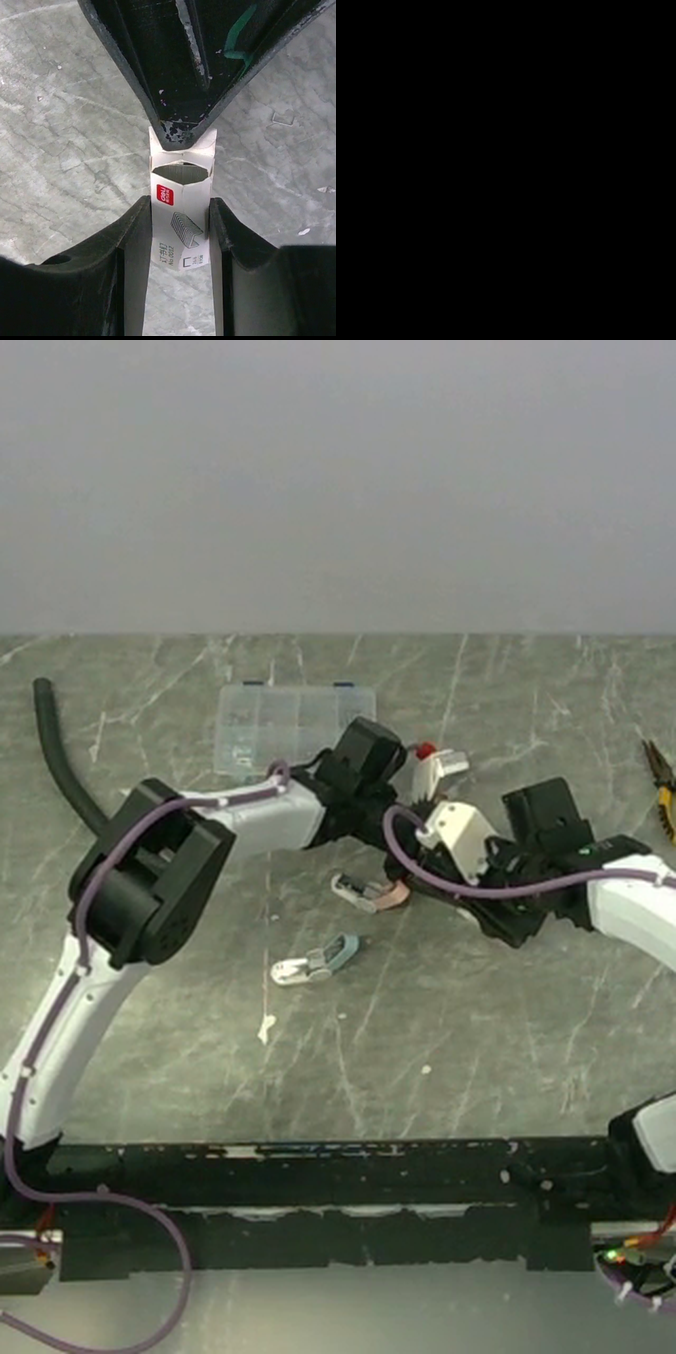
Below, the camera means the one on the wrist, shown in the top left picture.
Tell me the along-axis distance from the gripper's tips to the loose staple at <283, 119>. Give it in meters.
0.049 m
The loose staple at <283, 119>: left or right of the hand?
right
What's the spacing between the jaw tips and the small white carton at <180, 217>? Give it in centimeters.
1.9 cm
